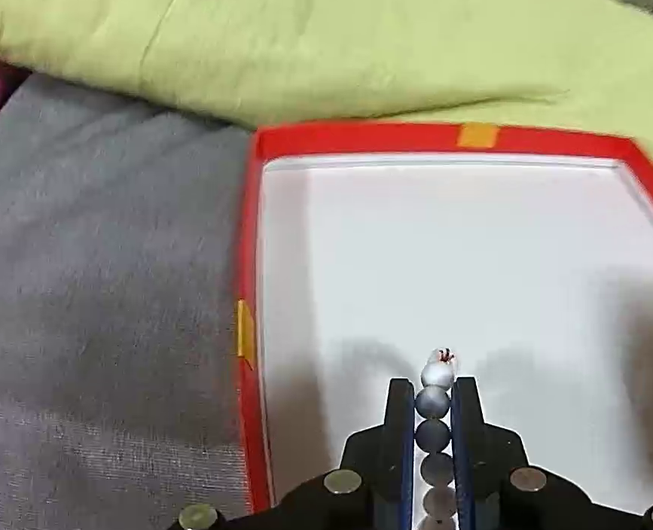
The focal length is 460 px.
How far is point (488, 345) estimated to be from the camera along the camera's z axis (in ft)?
0.627

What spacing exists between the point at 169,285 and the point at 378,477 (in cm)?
16.4

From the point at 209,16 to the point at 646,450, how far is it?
1.088 feet

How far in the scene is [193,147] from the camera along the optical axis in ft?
0.949

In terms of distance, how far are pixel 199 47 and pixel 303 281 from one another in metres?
0.163

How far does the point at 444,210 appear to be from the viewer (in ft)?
0.817

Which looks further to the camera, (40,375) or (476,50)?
(476,50)

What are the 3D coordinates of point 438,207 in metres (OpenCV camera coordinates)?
(0.062, -0.032, 0.250)

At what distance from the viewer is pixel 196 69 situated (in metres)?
0.266

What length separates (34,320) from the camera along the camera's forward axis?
0.200m

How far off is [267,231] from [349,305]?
61 mm

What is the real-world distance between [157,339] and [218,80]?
0.166 metres

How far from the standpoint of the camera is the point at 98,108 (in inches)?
12.30

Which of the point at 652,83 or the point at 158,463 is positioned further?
the point at 652,83

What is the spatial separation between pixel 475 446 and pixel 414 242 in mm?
156

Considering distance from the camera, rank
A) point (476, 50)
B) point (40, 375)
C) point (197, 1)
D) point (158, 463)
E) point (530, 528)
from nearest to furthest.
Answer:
1. point (530, 528)
2. point (158, 463)
3. point (40, 375)
4. point (197, 1)
5. point (476, 50)

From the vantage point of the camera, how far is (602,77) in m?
0.304

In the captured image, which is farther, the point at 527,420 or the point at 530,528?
the point at 527,420

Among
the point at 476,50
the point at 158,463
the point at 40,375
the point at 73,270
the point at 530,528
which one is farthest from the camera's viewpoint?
the point at 476,50

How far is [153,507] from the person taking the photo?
14.8cm

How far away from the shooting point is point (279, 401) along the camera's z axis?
6.81 inches

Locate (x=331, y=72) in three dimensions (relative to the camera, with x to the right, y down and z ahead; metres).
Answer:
(-0.001, -0.119, 0.272)

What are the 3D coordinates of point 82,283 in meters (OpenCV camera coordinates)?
(-0.128, 0.009, 0.216)
